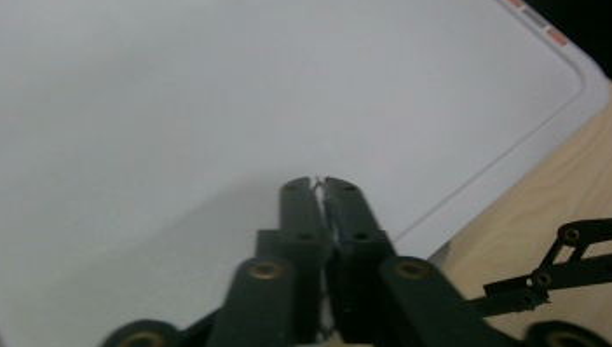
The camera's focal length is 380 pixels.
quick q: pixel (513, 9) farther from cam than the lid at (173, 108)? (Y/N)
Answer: Y.
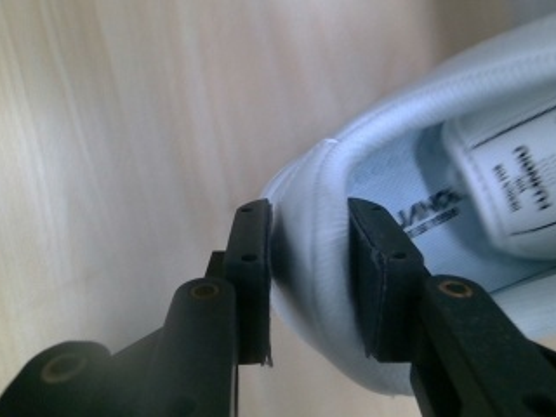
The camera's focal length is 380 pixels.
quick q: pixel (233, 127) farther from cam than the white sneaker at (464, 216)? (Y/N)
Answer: Y.
